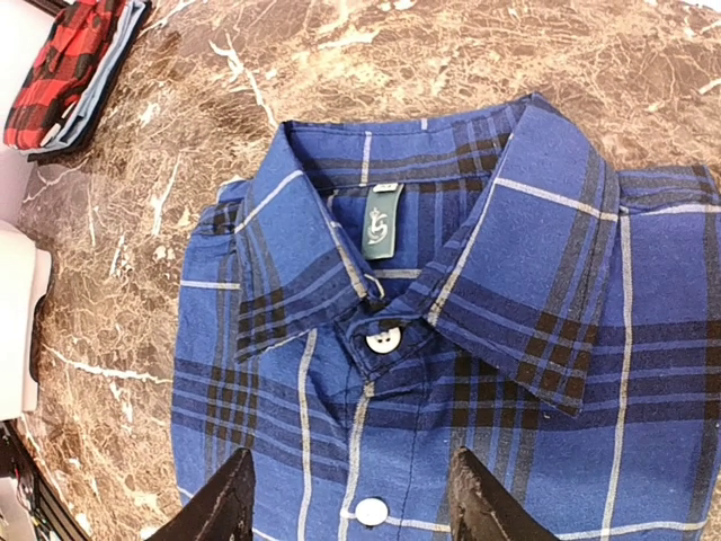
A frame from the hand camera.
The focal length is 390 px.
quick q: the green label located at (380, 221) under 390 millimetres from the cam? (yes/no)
yes
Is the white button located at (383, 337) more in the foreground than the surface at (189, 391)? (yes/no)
yes
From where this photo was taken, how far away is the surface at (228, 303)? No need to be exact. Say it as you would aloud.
one hundred ninety-four millimetres
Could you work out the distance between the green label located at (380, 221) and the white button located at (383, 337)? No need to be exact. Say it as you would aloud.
forty-nine millimetres
